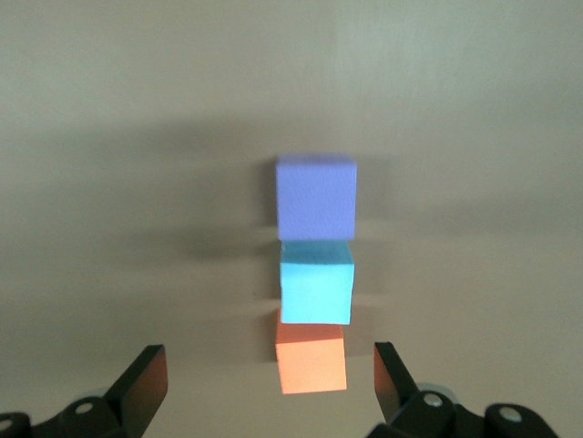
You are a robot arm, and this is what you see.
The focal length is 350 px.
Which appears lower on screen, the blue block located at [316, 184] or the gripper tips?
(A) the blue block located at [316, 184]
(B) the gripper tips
B
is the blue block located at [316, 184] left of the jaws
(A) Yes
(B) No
B
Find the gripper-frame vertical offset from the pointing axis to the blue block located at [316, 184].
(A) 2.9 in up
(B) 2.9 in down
A
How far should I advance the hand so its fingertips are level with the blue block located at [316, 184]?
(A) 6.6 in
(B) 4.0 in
B
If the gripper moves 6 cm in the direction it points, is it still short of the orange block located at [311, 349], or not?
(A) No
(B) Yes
B
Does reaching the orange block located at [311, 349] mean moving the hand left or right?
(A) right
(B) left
A
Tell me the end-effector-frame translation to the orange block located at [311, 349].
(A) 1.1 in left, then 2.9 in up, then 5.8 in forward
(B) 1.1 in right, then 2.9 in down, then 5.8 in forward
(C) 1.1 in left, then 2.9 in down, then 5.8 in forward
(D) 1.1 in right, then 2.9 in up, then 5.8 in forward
B
